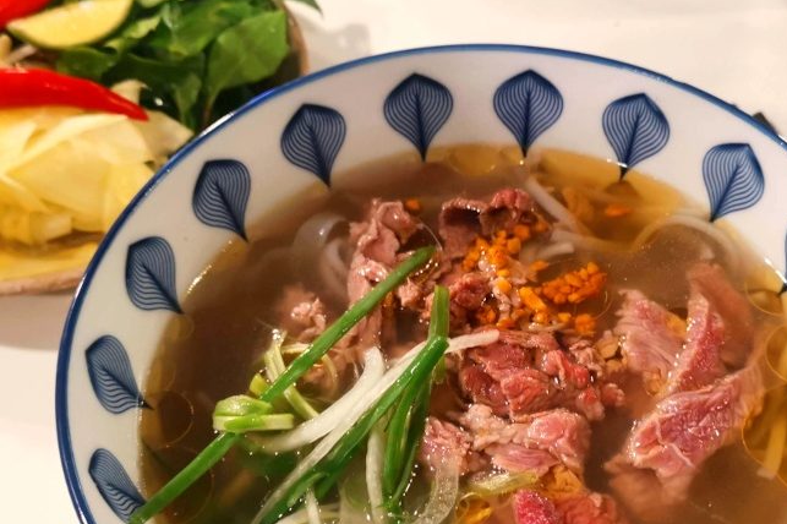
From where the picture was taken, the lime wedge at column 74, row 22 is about 0.428 m away.
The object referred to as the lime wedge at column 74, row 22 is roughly 0.034 m long.
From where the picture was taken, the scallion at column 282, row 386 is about 0.349 m away.
